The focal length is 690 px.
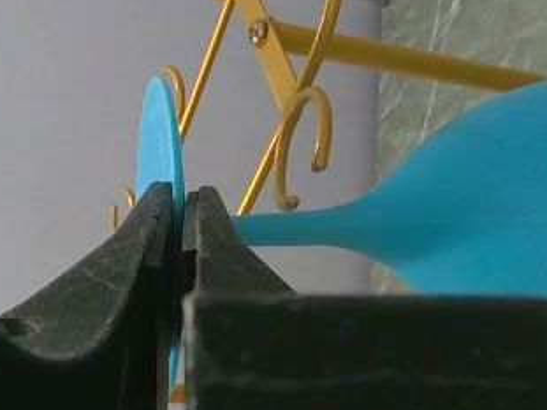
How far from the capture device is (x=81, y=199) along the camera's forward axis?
680 millimetres

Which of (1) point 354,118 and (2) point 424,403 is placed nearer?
(2) point 424,403

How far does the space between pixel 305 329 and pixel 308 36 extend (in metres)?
0.20

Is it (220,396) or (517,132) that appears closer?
(220,396)

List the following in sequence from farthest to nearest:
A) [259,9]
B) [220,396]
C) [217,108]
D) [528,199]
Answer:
1. [217,108]
2. [259,9]
3. [528,199]
4. [220,396]

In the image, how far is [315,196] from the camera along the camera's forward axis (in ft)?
2.57

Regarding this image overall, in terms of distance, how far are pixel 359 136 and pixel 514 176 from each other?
66.1 cm

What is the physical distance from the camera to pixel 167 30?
728mm

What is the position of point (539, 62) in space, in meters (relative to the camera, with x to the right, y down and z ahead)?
(0.216, -0.117, 0.573)

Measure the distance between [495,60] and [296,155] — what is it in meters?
0.24

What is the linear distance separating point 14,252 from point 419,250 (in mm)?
567

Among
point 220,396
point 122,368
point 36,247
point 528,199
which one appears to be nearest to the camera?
point 220,396

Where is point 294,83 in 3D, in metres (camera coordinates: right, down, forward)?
(0.006, -0.036, 0.204)

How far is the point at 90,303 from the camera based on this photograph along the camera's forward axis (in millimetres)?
83

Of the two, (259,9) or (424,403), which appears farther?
(259,9)

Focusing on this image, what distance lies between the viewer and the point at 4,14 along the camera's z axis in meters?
0.66

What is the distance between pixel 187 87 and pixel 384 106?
8.82 inches

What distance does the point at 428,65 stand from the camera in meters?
0.25

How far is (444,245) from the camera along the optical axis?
0.527 ft

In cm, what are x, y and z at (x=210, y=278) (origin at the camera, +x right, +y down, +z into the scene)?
(-0.8, 0.9, 9.2)

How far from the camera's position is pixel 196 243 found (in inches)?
4.16

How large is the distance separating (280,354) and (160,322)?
48mm

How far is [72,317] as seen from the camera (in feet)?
0.26
